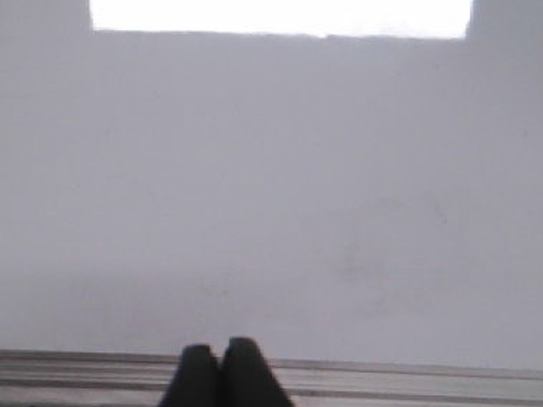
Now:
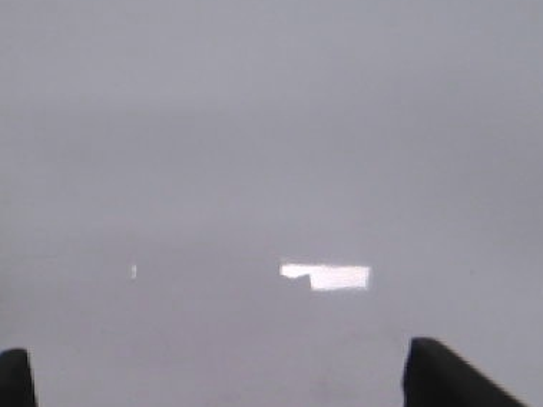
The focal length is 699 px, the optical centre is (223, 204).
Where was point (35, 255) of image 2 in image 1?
[2, 92]
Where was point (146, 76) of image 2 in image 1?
out of view
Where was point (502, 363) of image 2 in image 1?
out of view
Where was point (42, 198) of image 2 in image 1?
[16, 27]
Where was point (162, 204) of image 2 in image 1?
[158, 40]
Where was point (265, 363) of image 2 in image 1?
[277, 230]
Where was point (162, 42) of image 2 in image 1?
out of view
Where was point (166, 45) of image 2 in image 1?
out of view
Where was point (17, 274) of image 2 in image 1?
out of view
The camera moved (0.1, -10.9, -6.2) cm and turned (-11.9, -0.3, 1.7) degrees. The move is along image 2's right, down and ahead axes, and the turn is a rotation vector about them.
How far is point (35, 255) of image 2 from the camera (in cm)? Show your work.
Match in image 1: (2, 92)
Lens distortion: small
Without the rotation = (2, 92) rotated by (11.9, 0.3, -1.7) degrees = (-12, -57)
Parallax in y = -57 - 255 = -312 px
Pixels from centre = -57 - 204 = -261 px
Depth = (focal length * move down - pixels from centre * move ahead) / parallax = (699 * (-10.9) - (-261) * (-6.2)) / (-312) = (-7619.1 - 1618.2) / (-312) = -9237.3 / (-312) = 29.6 cm
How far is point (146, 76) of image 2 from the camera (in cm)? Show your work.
Match in image 1: out of view, so can't triangulate
Depth by eye ~ 29.6 cm
